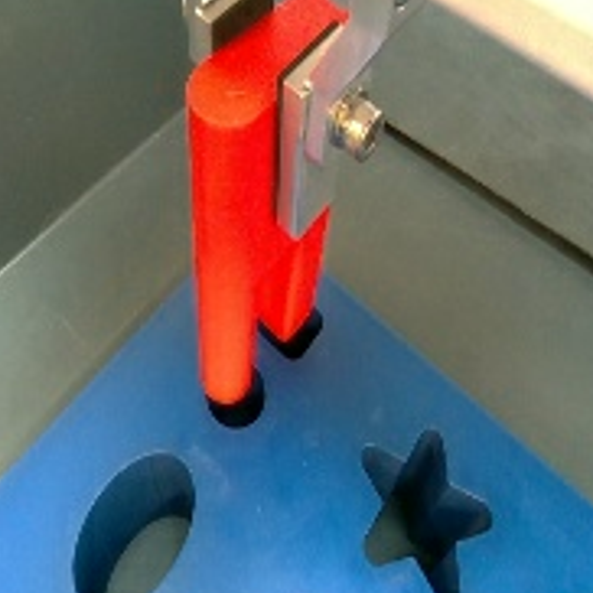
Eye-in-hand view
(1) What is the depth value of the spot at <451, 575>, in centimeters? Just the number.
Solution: 17.6
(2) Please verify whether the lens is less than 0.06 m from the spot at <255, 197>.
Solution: nope
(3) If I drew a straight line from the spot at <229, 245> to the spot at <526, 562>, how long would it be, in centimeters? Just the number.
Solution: 12.7
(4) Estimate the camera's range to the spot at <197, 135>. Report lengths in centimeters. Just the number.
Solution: 11.5
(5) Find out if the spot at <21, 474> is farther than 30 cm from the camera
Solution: nope
